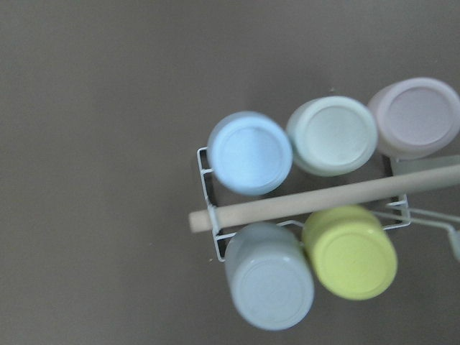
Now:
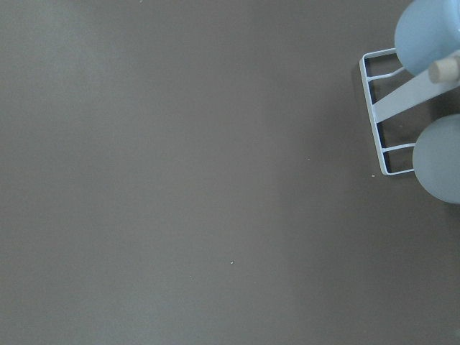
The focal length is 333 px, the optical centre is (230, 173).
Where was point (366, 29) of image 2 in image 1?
[204, 122]
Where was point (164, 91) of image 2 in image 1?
[0, 175]
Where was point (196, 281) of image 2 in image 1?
out of view
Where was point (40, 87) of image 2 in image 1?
out of view
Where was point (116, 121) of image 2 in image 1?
out of view
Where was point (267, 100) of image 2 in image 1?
[110, 187]
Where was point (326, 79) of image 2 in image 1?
[168, 168]
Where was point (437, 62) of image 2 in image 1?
[192, 215]
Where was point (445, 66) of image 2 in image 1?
[197, 220]
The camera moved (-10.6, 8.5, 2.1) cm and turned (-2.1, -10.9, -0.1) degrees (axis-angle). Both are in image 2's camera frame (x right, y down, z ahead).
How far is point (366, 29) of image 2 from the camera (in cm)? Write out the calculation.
Match in image 1: (204, 122)
Lens distortion: small
Corrected for the turn = (204, 122) rotated by (2.1, 10.9, 0.1) degrees = (268, 109)
Disparity in x = 268 - 366 = -98 px
Pixels from centre = 268 - 230 = 38 px
Depth = (focal length · move right - pixels from centre · move ahead) / disparity = (333 · (-10.6) - 38 · 2.1) / (-98) = (-3529.8 - 79.8) / (-98) = -3609.6 / (-98) = 36.8 cm
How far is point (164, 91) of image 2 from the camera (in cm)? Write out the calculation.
Match in image 1: (0, 175)
Lens distortion: small
Corrected for the turn = (0, 175) rotated by (2.1, 10.9, 0.1) degrees = (84, 163)
Disparity in x = 84 - 164 = -80 px
Pixels from centre = 84 - 230 = -146 px
Depth = (focal length · move right - pixels from centre · move ahead) / disparity = (333 · (-10.6) - (-146) · 2.1) / (-80) = (-3529.8 - (-306.6)) / (-80) = -3223.2 / (-80) = 40.3 cm
